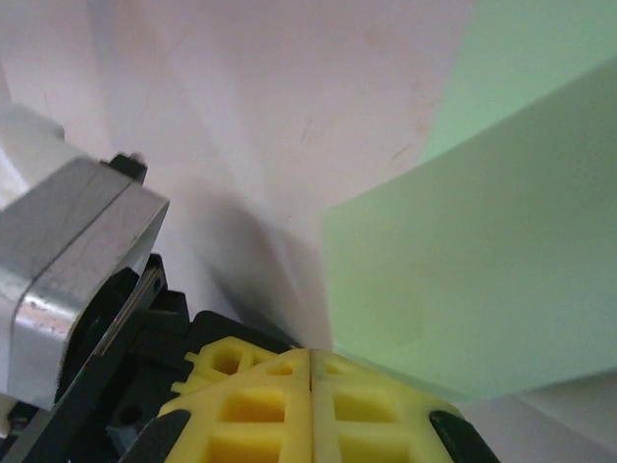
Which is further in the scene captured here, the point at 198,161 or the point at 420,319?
the point at 198,161

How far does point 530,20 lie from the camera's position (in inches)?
2.75

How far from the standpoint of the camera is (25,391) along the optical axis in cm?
8.0

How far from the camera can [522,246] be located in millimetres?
81

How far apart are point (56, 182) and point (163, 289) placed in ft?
0.32

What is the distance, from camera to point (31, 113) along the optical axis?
0.10 metres

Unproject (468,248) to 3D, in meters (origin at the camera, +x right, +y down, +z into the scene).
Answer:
(0.037, 0.004, 0.090)

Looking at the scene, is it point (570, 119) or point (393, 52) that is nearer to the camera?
point (570, 119)

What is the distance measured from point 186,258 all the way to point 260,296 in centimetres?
6.7

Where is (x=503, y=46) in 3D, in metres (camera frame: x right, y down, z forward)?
(0.038, -0.036, 0.074)

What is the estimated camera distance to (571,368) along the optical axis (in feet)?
0.26

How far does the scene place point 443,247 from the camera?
95 millimetres

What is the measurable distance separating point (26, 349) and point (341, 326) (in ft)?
0.29

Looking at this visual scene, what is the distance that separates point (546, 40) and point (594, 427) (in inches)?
3.06

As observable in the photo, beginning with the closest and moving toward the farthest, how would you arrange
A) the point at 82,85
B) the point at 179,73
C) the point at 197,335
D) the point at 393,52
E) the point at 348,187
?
1. the point at 393,52
2. the point at 348,187
3. the point at 197,335
4. the point at 179,73
5. the point at 82,85

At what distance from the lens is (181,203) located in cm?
19.9

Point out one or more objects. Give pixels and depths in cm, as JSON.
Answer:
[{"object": "paper", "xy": [464, 259], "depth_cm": 9.2}]

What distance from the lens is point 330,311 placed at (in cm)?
13.4
